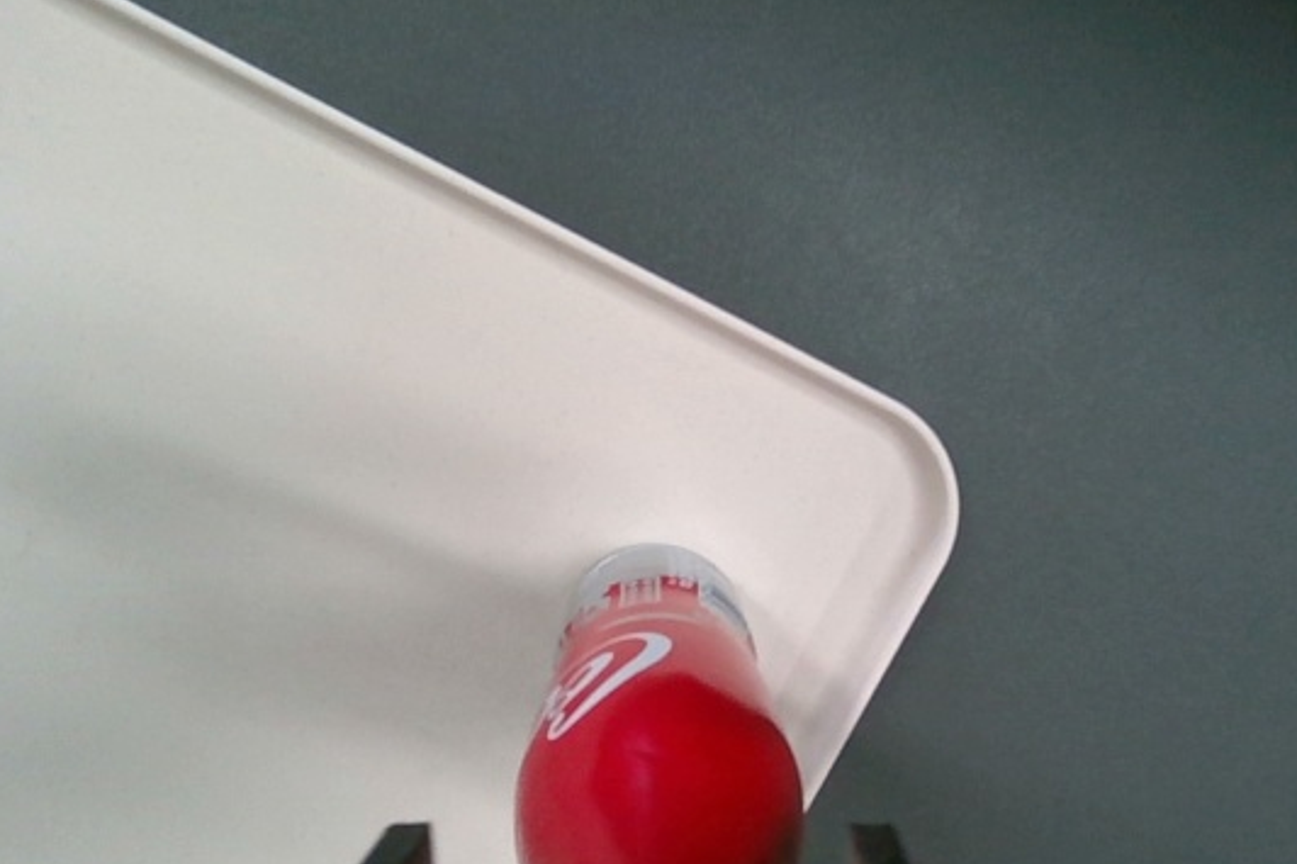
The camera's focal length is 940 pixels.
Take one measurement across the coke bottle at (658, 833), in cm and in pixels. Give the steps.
True size ≈ 4.5 cm
Edges: (517, 833), (799, 833)
Size in the image = 799 - 517 = 282 px
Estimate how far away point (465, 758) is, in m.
0.28
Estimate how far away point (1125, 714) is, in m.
0.30
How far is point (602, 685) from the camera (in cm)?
16.5
